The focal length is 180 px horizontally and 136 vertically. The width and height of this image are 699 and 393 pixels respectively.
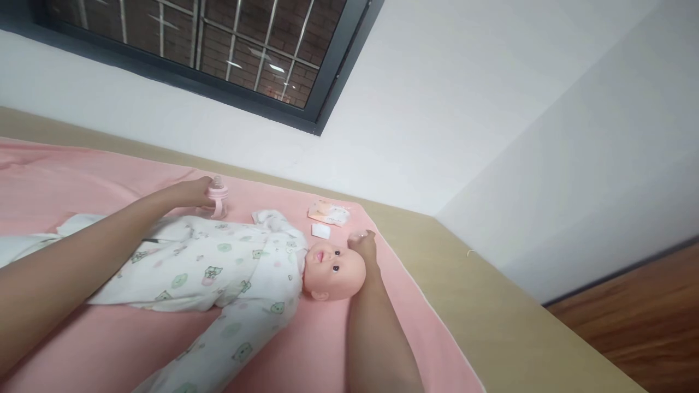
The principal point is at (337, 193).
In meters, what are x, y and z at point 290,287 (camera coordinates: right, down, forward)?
(-0.064, 0.170, 0.245)

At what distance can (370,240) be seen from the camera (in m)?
0.469

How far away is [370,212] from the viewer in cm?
76.3

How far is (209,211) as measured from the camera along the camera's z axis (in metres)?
0.394

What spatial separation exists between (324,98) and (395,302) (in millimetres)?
872

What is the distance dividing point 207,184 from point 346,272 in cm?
33.2

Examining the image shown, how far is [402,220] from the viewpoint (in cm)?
77.0

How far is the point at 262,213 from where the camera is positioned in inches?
18.24

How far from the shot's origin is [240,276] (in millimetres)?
235

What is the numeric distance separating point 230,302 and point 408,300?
1.140ft

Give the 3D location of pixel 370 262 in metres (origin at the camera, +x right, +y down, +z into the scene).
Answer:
(0.072, 0.197, 0.389)

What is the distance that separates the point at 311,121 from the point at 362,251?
2.146ft

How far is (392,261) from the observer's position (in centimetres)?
49.2

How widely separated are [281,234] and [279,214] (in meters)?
0.166

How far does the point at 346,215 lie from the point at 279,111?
574 millimetres

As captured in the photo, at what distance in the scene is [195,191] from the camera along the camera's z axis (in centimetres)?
30.9

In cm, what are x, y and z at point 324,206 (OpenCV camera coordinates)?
(-4.2, 4.9, 57.8)

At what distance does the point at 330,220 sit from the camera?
553mm
